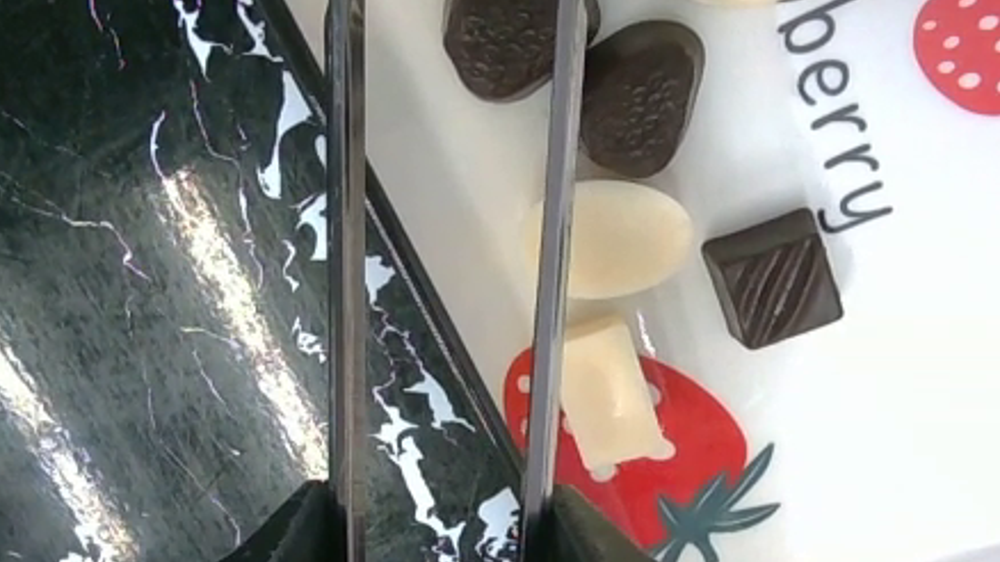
**Starting from the middle of the photo, should the arm slide right or left to avoid the white tray at pixel [937, 476]?**
left

**Of two statements, 'the white tray at pixel [937, 476] is left of the centre' and 'the white tray at pixel [937, 476] is right of the centre', which is false, the first or the second?**
the first

